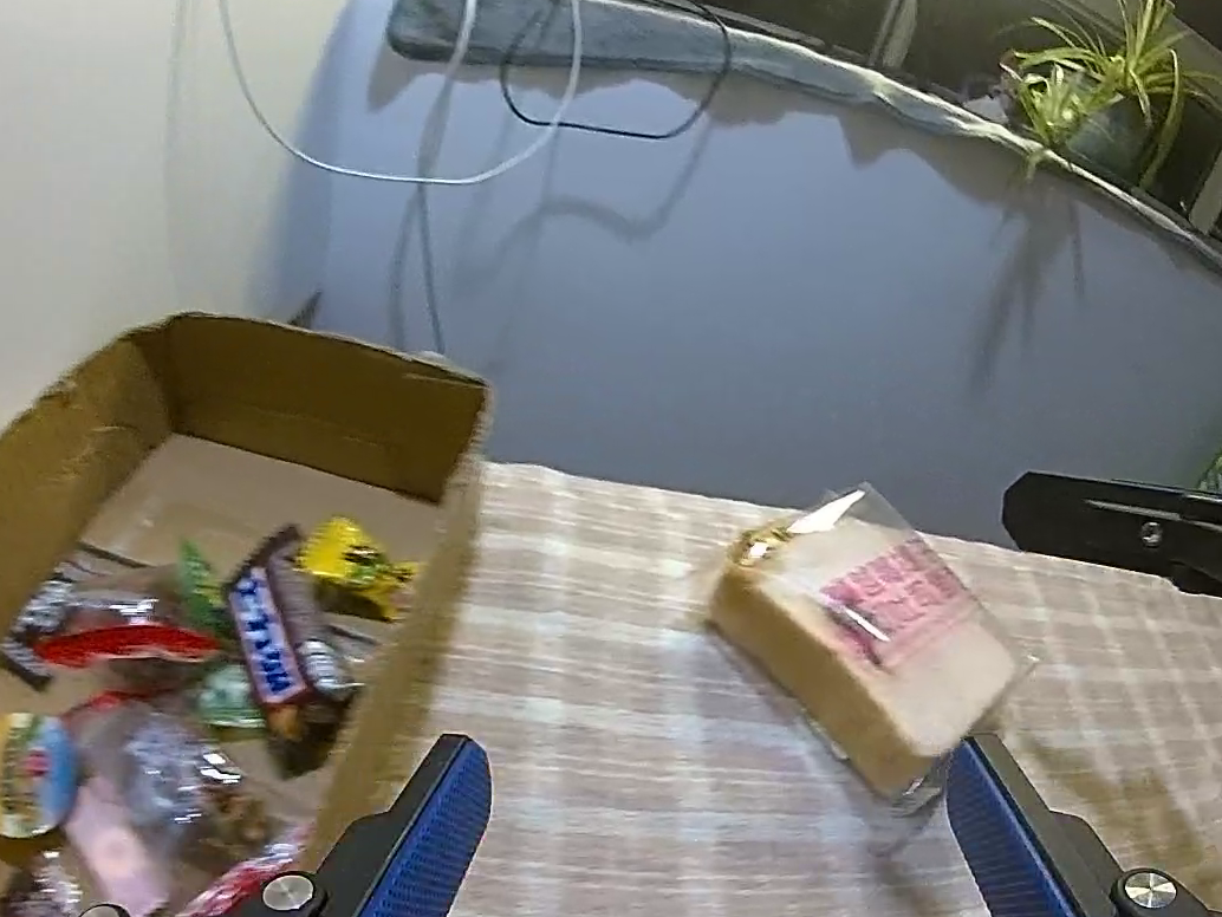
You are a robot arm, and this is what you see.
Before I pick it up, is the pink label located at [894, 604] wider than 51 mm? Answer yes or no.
no
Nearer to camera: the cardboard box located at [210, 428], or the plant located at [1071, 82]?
the cardboard box
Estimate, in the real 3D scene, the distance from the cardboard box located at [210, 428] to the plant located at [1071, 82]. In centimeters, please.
about 74.3 cm
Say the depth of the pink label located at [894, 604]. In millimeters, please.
about 258 mm
